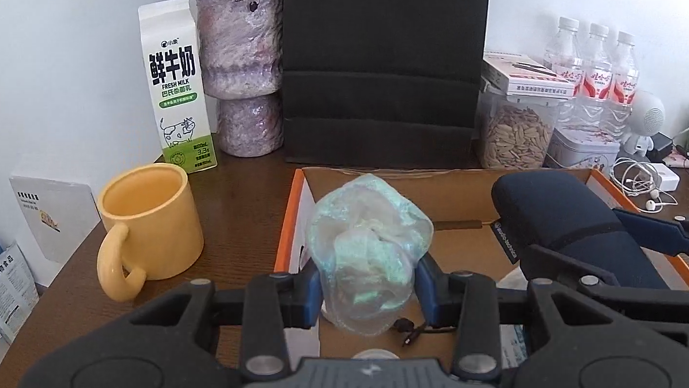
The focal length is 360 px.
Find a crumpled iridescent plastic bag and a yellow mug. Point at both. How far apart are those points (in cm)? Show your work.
Crumpled iridescent plastic bag: at (367, 268), depth ≈ 12.0 cm
Yellow mug: at (147, 228), depth ≈ 26.0 cm
Gap across the image ≈ 18.7 cm
Depth gap = 26.0 − 12.0 = 14.0 cm
Total distance = √(gap across the image² + depth gap²) = √(18.7² + 14.0²) = 23.4 cm
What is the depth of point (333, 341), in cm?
25.0
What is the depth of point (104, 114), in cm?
58.9
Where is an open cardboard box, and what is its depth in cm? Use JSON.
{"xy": [289, 228], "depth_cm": 25.7}
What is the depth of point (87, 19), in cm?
49.6
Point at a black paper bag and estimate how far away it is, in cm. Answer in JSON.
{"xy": [384, 44], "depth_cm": 42.9}
